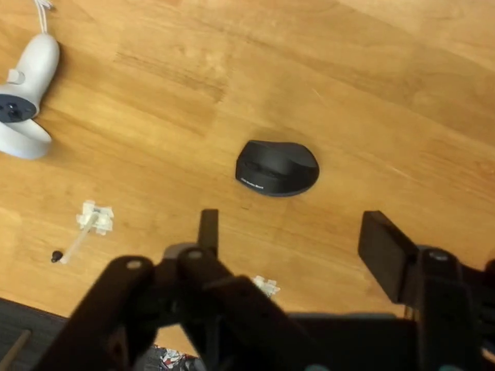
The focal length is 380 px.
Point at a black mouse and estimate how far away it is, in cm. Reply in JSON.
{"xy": [277, 168], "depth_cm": 44.6}
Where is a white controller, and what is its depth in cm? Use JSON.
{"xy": [16, 101], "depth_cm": 42.0}
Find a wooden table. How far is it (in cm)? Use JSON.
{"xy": [155, 154], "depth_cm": 48.0}
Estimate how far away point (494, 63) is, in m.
0.44
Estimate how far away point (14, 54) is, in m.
0.44
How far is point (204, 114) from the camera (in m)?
0.46
